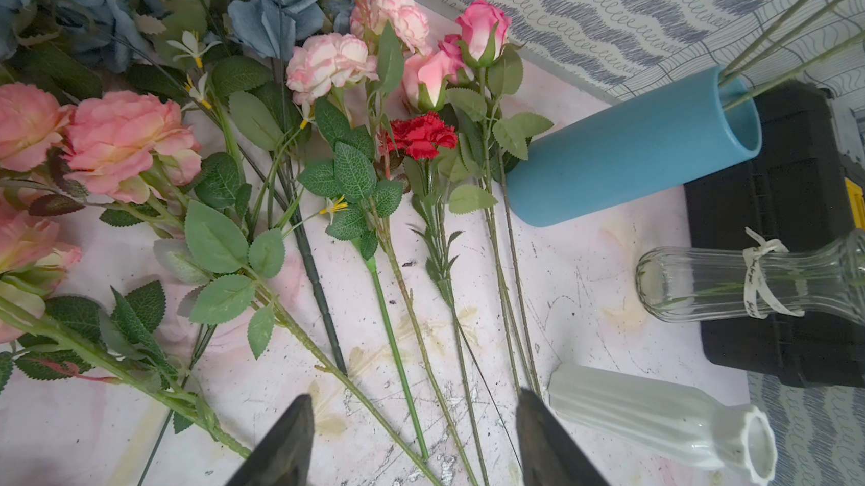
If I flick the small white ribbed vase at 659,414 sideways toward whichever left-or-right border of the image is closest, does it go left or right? right
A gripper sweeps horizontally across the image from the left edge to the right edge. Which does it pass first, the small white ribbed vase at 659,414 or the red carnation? the red carnation
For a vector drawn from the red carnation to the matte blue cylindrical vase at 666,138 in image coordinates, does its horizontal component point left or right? right
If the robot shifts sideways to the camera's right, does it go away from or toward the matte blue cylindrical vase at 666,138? toward
